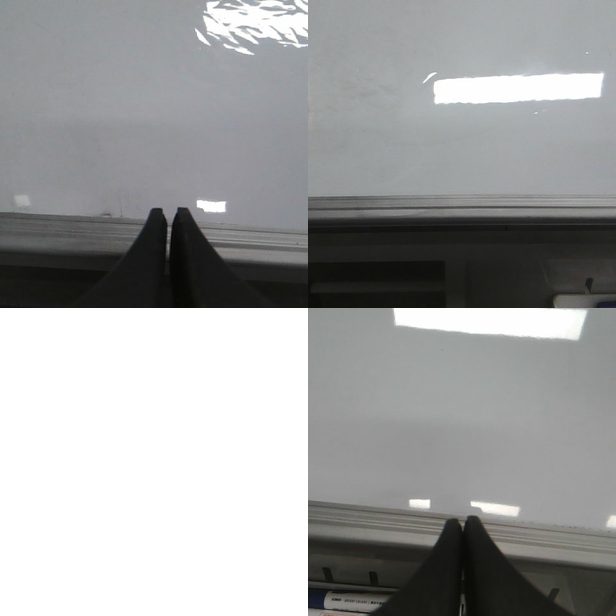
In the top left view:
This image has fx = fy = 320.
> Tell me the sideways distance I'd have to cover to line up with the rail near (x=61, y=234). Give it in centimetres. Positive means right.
-5.5
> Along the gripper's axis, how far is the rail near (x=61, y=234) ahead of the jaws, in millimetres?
42
